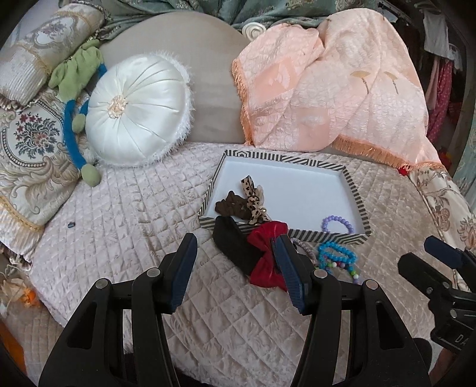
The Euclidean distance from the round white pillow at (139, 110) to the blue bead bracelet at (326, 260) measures 0.556m.
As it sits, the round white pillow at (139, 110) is 0.297m tall.
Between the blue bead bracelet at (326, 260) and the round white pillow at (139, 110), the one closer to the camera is the blue bead bracelet.
